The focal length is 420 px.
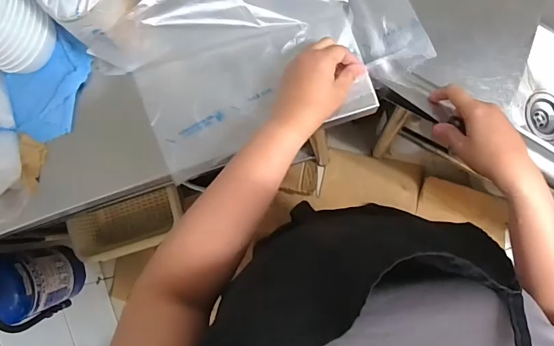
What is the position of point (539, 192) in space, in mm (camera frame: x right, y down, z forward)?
(251, 19, 344)

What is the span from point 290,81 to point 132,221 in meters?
0.867

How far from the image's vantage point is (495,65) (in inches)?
19.96

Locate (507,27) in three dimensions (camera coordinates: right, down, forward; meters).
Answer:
(0.327, -0.210, 0.508)

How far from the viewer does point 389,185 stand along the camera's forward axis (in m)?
1.303

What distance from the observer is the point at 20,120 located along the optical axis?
53.7 cm

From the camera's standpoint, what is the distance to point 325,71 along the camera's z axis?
0.417 metres

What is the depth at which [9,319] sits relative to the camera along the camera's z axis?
2.246 feet

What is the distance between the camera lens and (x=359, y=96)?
478 millimetres

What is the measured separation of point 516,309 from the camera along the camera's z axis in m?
0.219

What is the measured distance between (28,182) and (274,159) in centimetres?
37.2

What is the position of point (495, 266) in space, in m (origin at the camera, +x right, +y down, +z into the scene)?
(0.152, 0.066, 0.259)

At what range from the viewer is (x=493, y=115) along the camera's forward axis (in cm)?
37.0

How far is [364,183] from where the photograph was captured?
1296 mm
